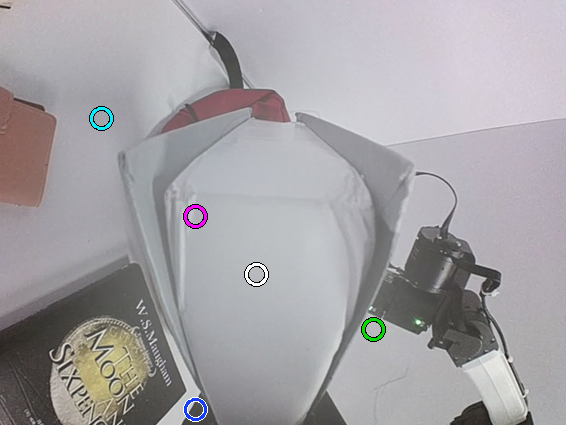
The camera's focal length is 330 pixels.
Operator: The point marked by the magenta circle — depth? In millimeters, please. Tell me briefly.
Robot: 63mm from the camera.
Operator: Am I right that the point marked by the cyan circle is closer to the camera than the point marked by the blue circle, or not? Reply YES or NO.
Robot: NO
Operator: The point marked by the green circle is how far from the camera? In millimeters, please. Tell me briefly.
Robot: Roughly 775mm.
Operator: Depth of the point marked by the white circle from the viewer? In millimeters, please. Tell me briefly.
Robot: Maybe 63mm.
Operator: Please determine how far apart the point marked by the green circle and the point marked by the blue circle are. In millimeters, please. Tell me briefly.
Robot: approx 788mm
